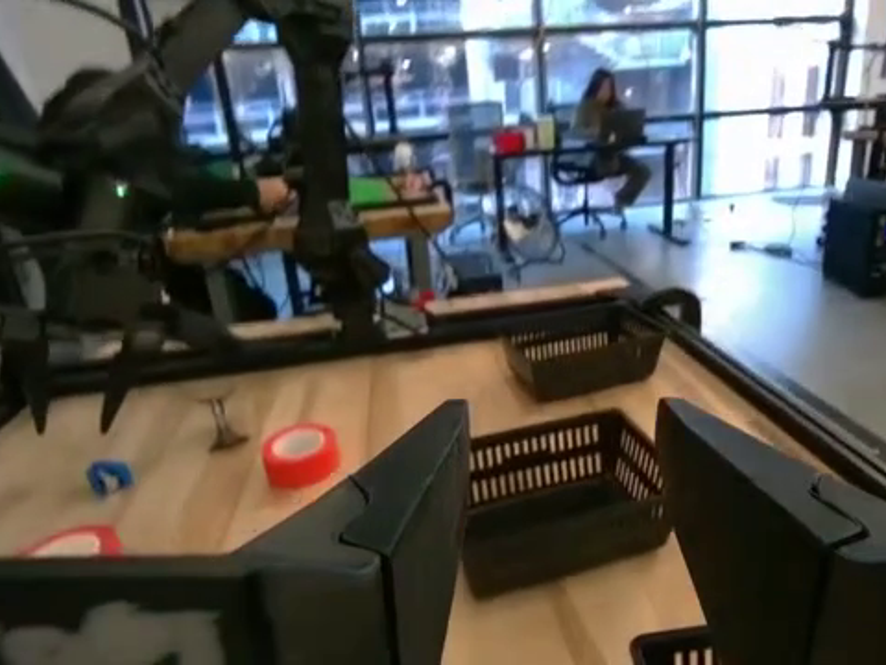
end effector tip to the black baskets seen at [560, 484] distance: 35.7 centimetres
